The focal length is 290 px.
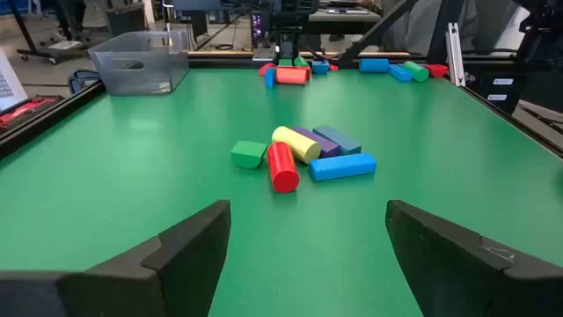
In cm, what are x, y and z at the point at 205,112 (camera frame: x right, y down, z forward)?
(-13.1, -8.2, 47.5)

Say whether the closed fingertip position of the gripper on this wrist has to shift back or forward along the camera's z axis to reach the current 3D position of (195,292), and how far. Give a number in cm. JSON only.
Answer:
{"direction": "back", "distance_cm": 3.4}

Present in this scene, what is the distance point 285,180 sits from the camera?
29.6cm

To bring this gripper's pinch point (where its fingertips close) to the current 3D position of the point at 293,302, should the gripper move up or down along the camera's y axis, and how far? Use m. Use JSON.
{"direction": "down", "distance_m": 0.084}

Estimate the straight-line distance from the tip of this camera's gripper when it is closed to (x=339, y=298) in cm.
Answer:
13.2

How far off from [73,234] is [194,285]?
0.251 meters

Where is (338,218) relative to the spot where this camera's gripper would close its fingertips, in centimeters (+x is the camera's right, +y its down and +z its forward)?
(4.2, 3.6, 16.5)

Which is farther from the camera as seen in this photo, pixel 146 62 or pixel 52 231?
pixel 146 62

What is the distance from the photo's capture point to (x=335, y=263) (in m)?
0.233

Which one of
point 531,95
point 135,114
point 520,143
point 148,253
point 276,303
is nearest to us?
point 148,253

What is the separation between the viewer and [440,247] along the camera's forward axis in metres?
0.075

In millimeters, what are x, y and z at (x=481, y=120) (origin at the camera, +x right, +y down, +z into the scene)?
(316, -65, 451)

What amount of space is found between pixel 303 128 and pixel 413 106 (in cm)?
22.9

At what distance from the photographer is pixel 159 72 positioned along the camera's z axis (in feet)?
1.710

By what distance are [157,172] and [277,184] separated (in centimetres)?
14.9

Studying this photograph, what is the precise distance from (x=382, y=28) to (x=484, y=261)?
685 mm

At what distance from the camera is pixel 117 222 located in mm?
270

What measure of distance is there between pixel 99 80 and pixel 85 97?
0.060 meters

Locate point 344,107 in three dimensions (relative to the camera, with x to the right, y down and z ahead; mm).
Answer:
(104, -92, 491)

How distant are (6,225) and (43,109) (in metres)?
0.265

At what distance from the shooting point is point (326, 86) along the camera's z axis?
1.887ft

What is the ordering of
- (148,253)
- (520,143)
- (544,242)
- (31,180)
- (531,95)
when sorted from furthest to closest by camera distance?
(531,95)
(520,143)
(31,180)
(544,242)
(148,253)

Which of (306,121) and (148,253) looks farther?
(306,121)

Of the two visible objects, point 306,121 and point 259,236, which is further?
point 306,121

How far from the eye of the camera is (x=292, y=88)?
22.28 inches

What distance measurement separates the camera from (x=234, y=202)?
11.55 inches

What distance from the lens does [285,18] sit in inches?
24.81
